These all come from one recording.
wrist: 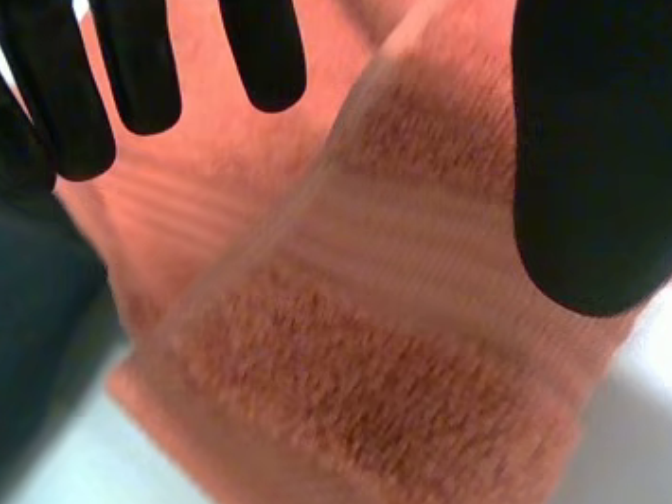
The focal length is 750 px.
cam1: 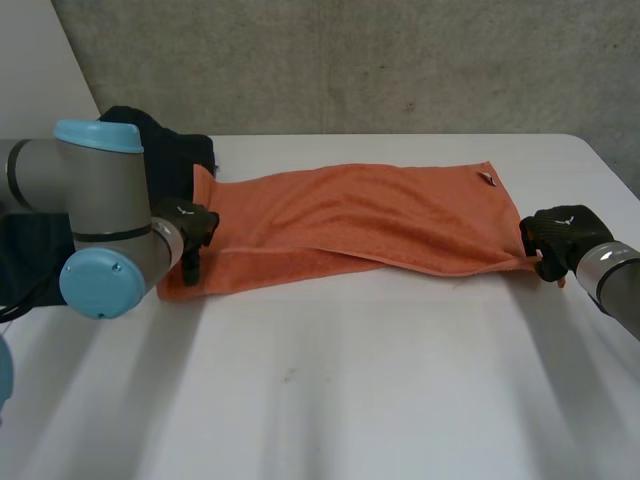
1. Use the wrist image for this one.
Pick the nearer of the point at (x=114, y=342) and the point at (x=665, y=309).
point at (x=665, y=309)
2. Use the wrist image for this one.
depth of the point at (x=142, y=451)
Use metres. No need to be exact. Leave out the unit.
0.21
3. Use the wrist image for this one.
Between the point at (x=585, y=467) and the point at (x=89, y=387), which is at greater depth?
point at (x=89, y=387)
